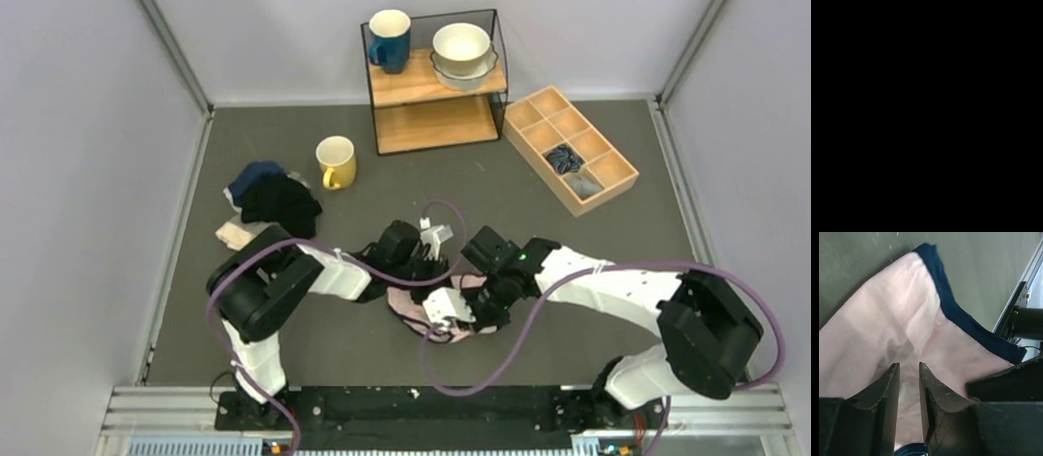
L/R offset from the gripper to the underwear near (896, 316) - 9 millimetres left.
forward gripper travel left to the underwear near (896, 316) - 23 millimetres.
